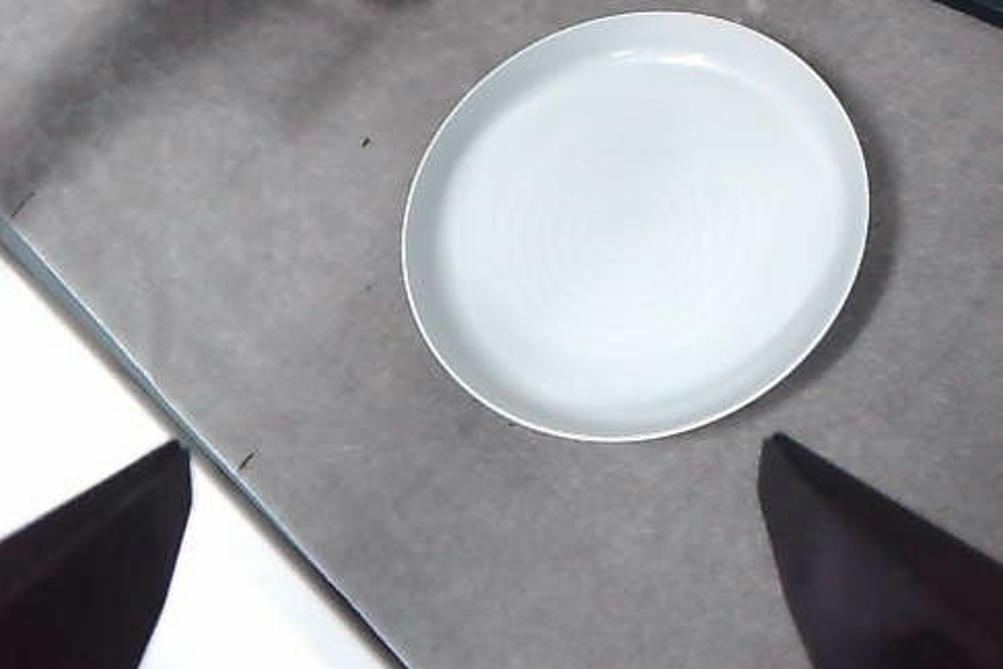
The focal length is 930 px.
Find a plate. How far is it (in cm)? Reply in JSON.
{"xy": [635, 217], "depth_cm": 38.1}
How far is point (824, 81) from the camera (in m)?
0.360
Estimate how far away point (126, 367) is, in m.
0.461
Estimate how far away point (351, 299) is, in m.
0.420
